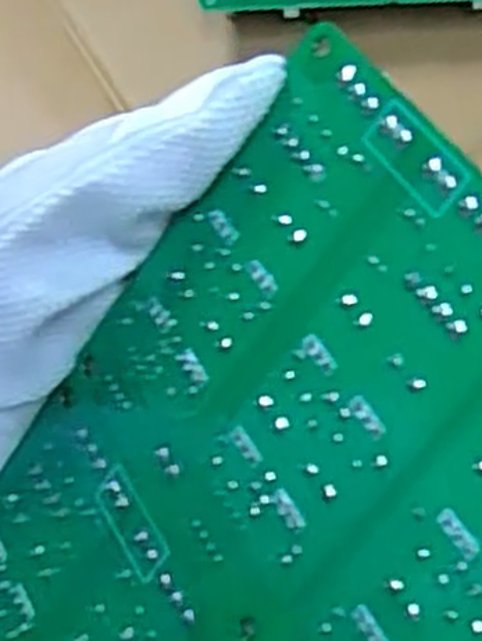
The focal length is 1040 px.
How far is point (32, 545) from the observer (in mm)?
225

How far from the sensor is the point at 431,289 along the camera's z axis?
0.164m

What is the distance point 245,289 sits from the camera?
0.190 m

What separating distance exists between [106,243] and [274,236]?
3.6 cm

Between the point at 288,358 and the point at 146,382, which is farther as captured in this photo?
the point at 146,382

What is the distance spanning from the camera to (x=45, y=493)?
0.223 metres

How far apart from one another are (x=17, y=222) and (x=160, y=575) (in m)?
0.070

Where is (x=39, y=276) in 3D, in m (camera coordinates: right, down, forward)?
(-0.038, -0.009, 0.204)

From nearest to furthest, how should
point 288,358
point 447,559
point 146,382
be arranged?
point 447,559 < point 288,358 < point 146,382

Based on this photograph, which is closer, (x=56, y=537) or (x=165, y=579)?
(x=165, y=579)

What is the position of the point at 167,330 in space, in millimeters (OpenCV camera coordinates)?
(-14, 2, 202)

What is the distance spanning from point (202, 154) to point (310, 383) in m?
0.046

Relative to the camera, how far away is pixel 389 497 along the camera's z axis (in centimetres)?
16.8

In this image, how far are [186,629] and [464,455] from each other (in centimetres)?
6.6

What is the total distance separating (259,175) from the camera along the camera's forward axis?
0.189 metres

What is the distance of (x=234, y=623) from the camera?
188 mm

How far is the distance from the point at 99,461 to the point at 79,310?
30 millimetres

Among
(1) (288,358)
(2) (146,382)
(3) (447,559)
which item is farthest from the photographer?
(2) (146,382)

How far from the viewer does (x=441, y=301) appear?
0.535 feet

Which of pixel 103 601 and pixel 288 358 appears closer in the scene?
pixel 288 358

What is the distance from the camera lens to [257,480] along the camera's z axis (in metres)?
0.186

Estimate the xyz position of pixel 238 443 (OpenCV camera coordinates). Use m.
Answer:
(0.000, 0.021, 0.188)

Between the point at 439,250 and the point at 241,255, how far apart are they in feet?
0.135
